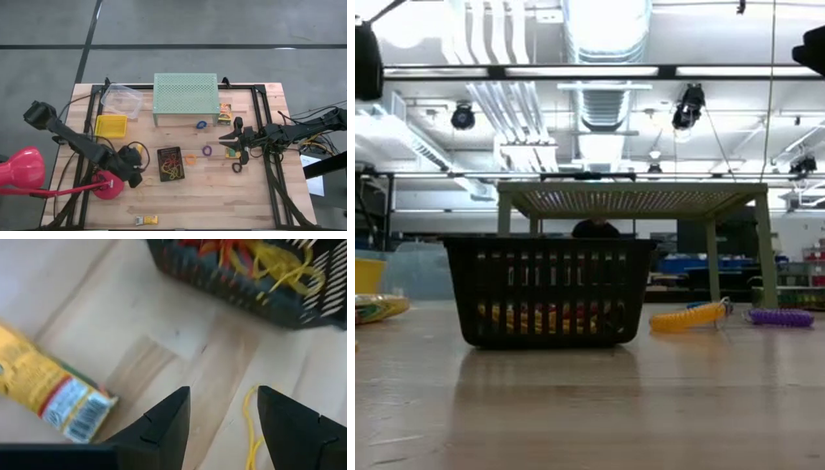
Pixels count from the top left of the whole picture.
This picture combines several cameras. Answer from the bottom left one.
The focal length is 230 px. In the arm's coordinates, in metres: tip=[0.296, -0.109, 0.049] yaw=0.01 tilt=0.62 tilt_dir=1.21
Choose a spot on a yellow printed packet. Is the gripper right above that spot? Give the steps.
Yellow printed packet: at (35, 389)
Going straight down, the gripper lands at: (195, 398)
Offset right in the picture ~ -0.099 m
Offset up in the picture ~ 0.004 m
Picture right, in the arm's axes = (cos(yaw), sin(yaw)) = (cos(0.01), sin(0.01)) = (1.000, 0.010)
Picture up, in the arm's axes = (-sin(yaw), cos(yaw)) = (-0.010, 1.000)
Move = offset right * picture right + offset up * picture up = -0.099 * (1.000, 0.010) + 0.004 * (-0.010, 1.000) = (-0.099, 0.003) m
New position = tip + move = (0.296, -0.109) + (-0.099, 0.003) = (0.197, -0.106) m
Distance to move = sqrt((-0.099)**2 + 0.003**2) = 0.099 m
Lined up (within 0.02 m)? 0.099 >= 0.02, so no
